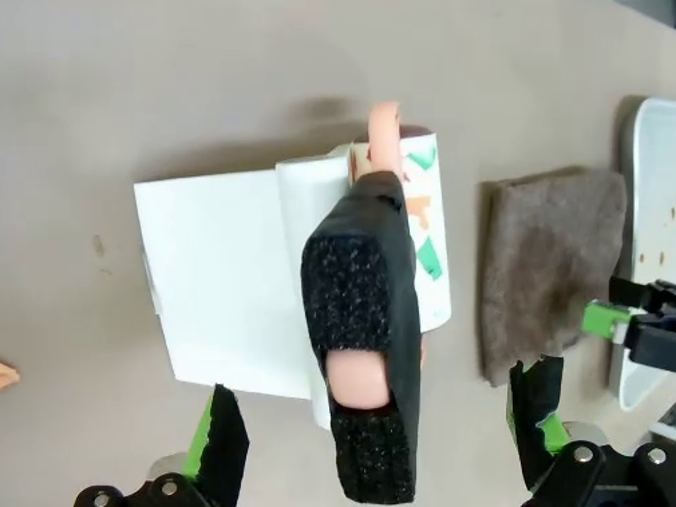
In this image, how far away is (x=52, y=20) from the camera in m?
0.181

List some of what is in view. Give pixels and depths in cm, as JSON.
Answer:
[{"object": "black handle", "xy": [362, 323], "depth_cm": 11.0}]

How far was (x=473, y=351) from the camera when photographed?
0.357 m

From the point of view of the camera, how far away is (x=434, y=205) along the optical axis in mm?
236

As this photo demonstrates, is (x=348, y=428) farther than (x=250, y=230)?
No

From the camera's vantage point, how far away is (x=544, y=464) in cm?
9.7

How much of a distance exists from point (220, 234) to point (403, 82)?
15.6cm

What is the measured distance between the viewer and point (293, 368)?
0.678 feet

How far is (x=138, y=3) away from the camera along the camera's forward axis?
0.201 metres

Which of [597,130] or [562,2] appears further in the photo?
[597,130]

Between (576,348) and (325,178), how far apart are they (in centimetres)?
38.8

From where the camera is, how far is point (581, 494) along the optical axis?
0.077 metres

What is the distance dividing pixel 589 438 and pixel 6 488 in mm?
277

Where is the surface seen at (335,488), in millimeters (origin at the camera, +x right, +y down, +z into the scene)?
(-4, 165, 311)

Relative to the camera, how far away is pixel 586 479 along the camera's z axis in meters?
0.081

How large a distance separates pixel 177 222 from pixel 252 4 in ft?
0.395

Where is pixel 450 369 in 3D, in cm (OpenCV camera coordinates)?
(8.4, 8.8, 34.8)

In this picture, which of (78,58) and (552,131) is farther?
(552,131)
